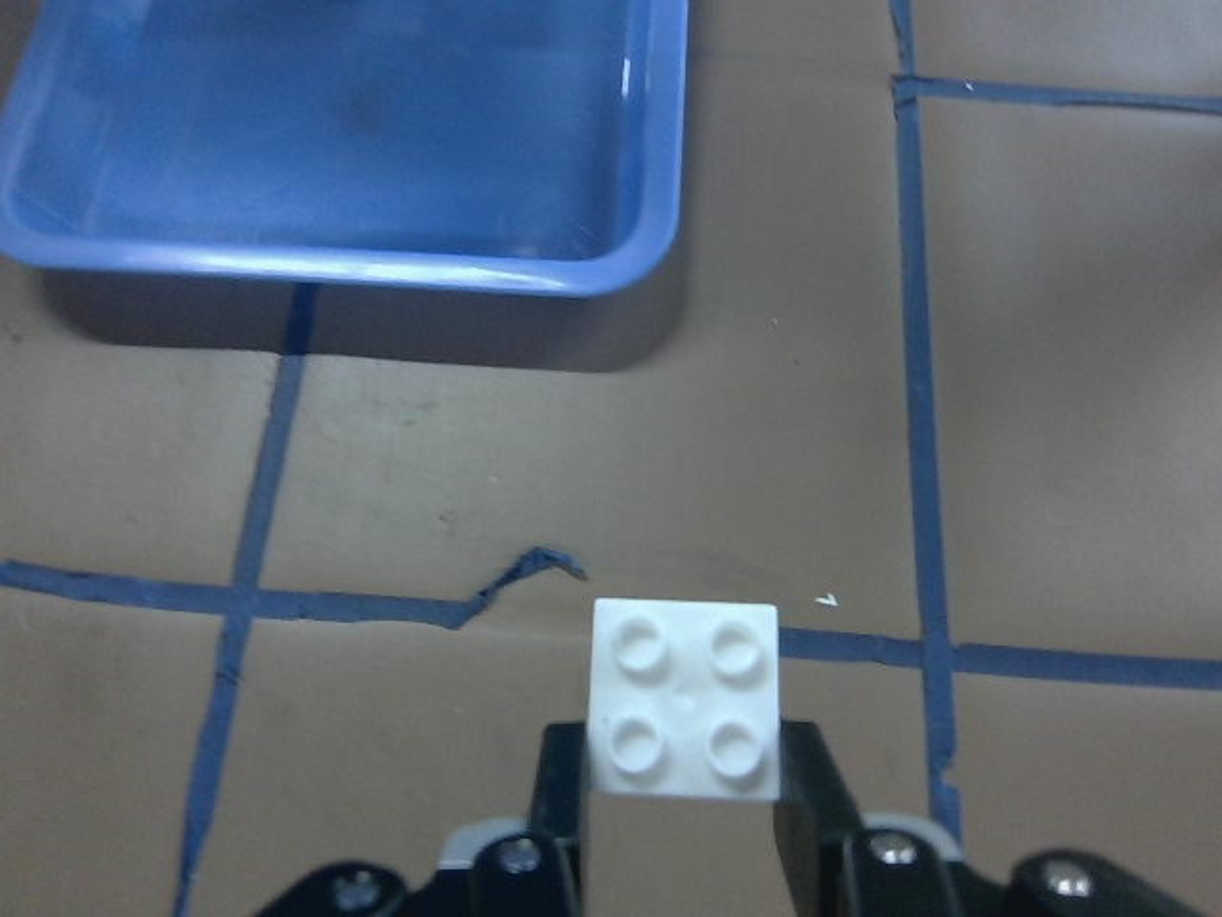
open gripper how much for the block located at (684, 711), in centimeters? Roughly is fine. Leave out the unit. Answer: 3
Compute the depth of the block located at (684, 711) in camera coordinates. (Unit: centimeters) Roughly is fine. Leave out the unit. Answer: 15
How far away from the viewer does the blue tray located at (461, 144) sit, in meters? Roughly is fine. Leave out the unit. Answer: 0.37
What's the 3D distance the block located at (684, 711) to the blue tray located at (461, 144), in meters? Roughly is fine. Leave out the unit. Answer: 0.29
